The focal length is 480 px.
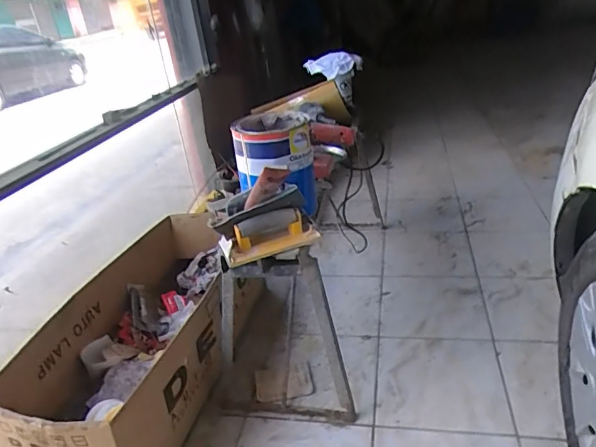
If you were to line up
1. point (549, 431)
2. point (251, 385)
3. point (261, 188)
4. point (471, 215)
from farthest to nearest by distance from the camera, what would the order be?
point (471, 215), point (251, 385), point (549, 431), point (261, 188)

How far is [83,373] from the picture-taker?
1.151m

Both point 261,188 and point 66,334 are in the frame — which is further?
point 66,334

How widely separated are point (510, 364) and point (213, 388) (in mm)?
744

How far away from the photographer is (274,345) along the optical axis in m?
1.345

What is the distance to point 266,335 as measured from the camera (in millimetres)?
1379

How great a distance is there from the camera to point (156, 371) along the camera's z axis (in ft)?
3.035

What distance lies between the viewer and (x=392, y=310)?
1.443 meters

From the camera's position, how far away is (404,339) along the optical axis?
131.6 cm

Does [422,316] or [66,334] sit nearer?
[66,334]

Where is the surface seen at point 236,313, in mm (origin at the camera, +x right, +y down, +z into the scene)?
(-171, 254, 1338)

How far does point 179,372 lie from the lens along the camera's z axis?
3.365 feet

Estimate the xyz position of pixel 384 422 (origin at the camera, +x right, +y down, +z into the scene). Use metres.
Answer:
(0.196, 0.452, 1.080)

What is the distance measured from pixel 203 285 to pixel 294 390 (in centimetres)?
46.0

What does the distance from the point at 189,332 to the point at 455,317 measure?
76.4 centimetres

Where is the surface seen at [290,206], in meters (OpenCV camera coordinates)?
(-0.015, -0.034, 0.942)

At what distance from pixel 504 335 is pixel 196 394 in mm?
818

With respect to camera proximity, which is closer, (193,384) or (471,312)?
(193,384)

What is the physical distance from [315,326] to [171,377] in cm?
53.7

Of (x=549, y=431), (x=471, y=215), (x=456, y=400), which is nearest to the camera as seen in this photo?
(x=549, y=431)

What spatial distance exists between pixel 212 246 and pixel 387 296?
58.7cm

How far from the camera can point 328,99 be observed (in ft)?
4.477

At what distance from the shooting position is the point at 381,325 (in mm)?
1392
